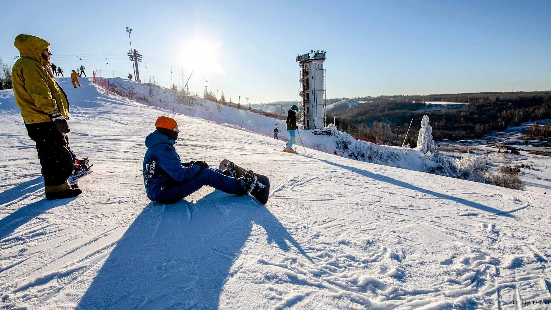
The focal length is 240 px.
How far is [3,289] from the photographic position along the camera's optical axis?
1.56 metres

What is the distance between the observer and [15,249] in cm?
199

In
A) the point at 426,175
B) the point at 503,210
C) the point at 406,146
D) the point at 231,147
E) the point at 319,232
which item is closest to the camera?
the point at 319,232

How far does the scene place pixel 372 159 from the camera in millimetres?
25109

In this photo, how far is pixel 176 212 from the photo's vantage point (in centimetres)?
271

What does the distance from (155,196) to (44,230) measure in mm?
978

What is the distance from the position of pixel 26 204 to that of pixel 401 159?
28.2 m

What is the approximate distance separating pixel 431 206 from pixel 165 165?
11.2ft

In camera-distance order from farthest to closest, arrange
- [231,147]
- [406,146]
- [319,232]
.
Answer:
[406,146], [231,147], [319,232]

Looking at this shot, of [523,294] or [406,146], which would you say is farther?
[406,146]

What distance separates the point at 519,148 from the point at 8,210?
8941cm

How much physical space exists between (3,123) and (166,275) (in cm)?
1016

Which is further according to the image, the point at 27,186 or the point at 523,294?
the point at 27,186

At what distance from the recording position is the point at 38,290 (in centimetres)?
156

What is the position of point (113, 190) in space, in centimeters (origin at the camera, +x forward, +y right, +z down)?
(333, -221, 49)

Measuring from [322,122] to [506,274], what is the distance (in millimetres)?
33506

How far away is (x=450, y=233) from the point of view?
2.47 m

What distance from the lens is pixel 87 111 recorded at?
11.3 m

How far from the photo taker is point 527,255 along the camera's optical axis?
6.84 feet

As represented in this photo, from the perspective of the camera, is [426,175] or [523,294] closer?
[523,294]

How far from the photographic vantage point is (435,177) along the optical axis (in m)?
5.43

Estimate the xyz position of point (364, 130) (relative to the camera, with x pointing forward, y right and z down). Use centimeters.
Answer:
(5853, 2154, -580)

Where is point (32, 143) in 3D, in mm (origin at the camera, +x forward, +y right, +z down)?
(5723, -5717, -263)
